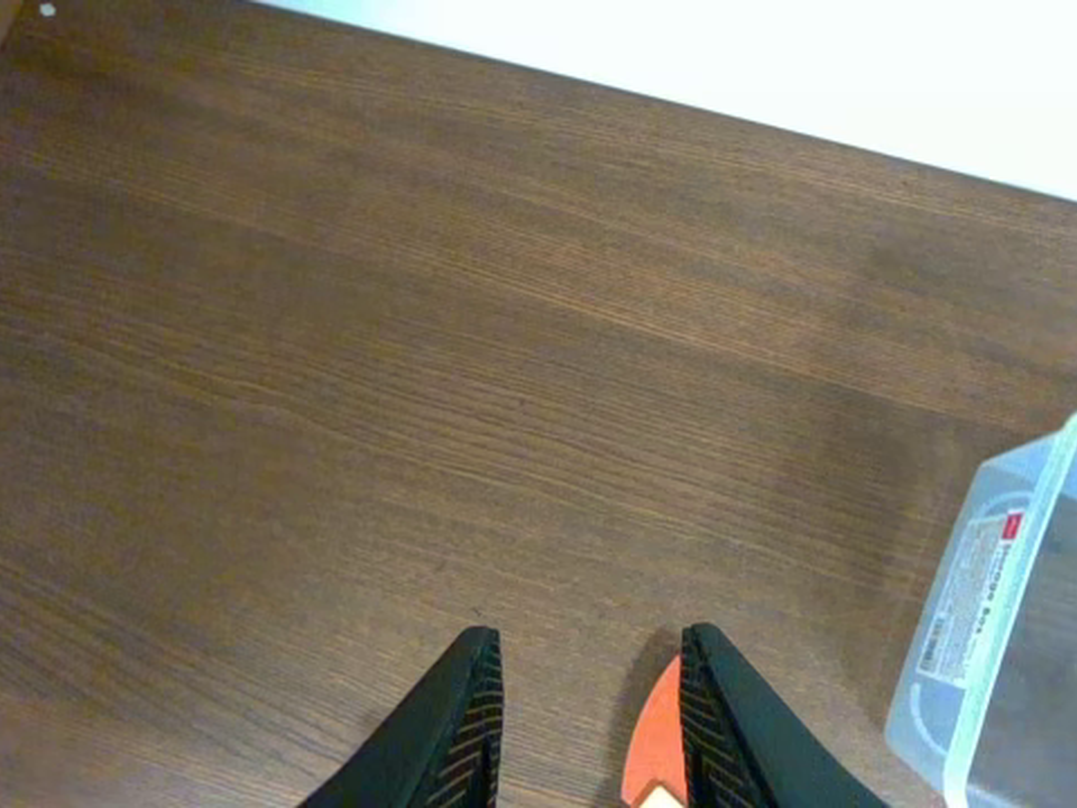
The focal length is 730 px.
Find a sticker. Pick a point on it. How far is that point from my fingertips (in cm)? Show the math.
Where the fingertips would meet: at (590, 663), depth ≈ 9.5 cm
Sticker: at (956, 640), depth ≈ 32.6 cm
Forward = object depth - fingertip depth = 32.6 - 9.5 = 23.1 cm
Right of the fingertips ≈ 16.3 cm
Down from the fingertips ≈ 7.2 cm
Total distance = √(forward² + right² + down²) = √(23.1² + 16.3² + 7.2²) = 29.2 cm
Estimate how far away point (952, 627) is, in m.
0.341
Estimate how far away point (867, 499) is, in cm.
39.5
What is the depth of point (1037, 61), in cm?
35.0
